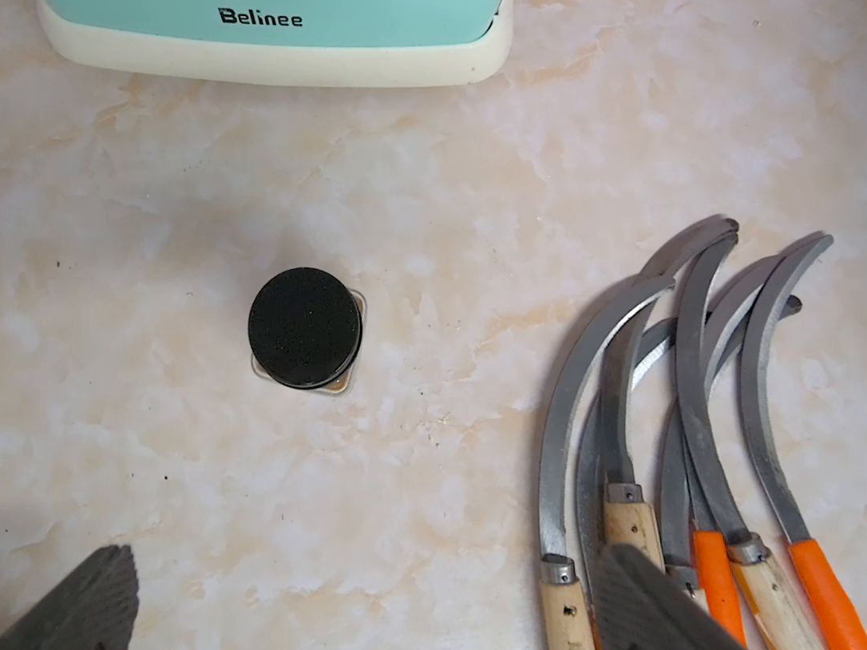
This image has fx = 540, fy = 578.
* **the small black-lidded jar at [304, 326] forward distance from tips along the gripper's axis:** 10.6 centimeters
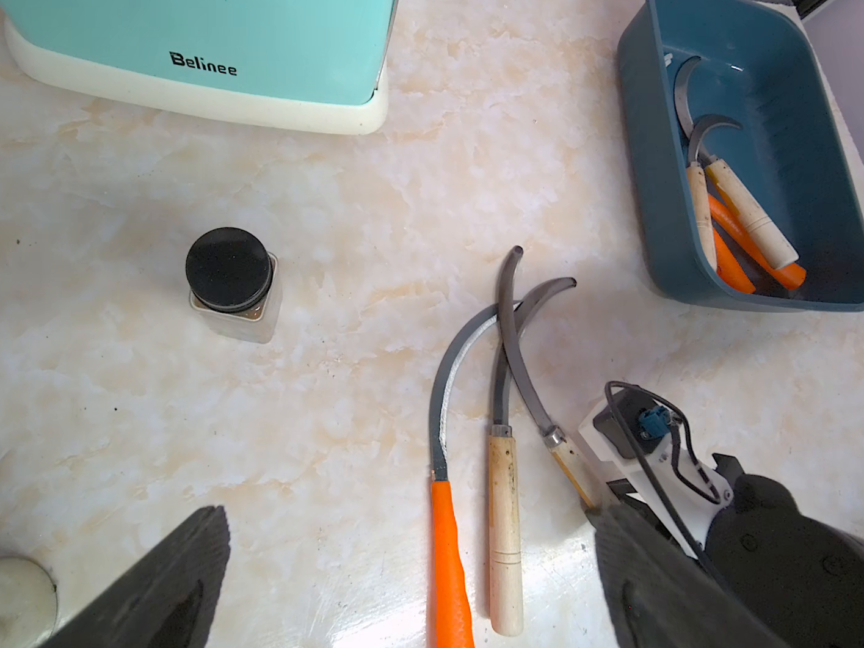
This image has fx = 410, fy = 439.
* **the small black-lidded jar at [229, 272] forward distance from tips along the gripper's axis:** 13.7 centimeters
